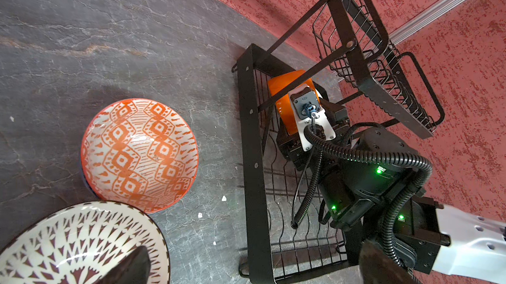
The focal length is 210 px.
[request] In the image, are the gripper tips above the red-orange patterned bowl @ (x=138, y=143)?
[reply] No
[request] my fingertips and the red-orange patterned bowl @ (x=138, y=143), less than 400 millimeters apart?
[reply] Yes
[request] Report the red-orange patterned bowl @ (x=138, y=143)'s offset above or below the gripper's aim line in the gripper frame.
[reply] 40 millimeters down
